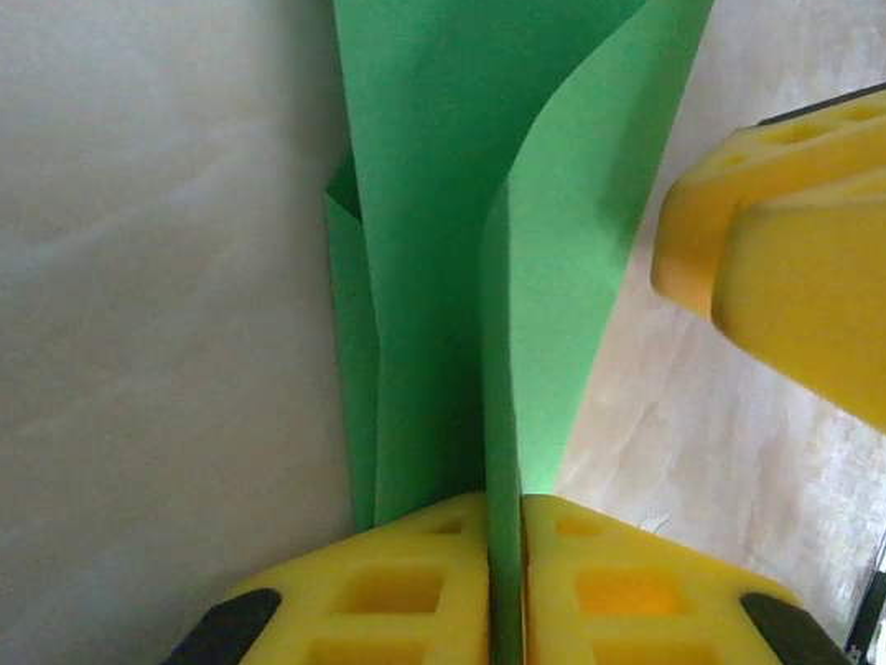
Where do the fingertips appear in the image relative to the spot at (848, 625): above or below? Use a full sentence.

In the image, the fingertips are above the spot at (848, 625).

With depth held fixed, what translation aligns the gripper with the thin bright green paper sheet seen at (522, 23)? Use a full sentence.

The horizontal and vertical correction to target the thin bright green paper sheet seen at (522, 23) is 0.2 centimeters right and 6.6 centimeters up.

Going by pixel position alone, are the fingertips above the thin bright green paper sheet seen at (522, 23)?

No.

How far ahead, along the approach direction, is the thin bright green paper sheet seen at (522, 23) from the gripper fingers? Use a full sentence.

The thin bright green paper sheet seen at (522, 23) lies ahead of the gripper tips, along the gripper axis, by 2.5 centimeters.

